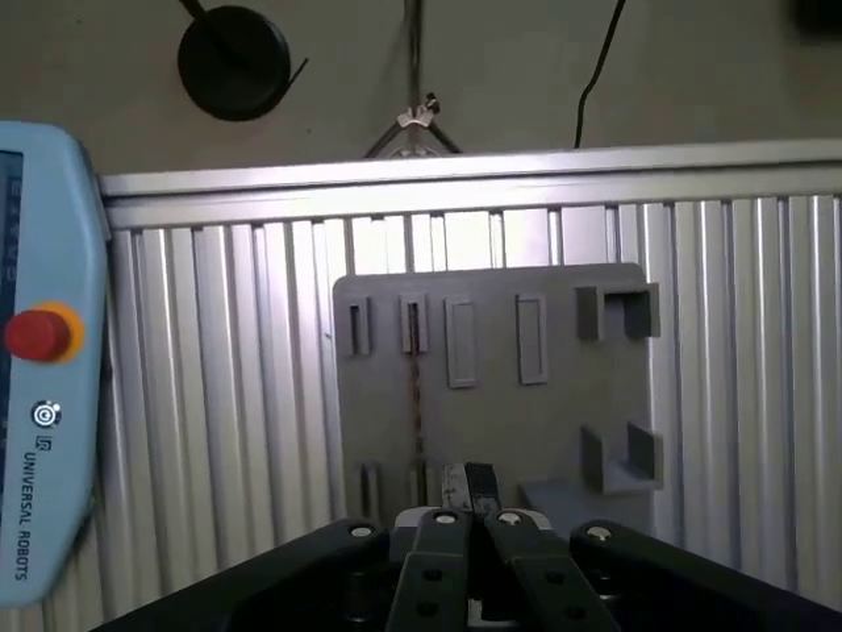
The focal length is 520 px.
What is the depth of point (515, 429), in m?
0.35
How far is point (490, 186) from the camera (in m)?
0.35
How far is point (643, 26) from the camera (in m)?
1.13
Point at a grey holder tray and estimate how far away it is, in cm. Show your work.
Position in the image: (533, 352)
Edges: (340, 401), (646, 395)
Span in pixels = √((646 − 340)² + (401 − 395)²) = 306 px
Actual span ≈ 20.6 cm
Distance = focal length × actual span / span in pixels = 520 × 20.6 / 306 = 35.0 cm
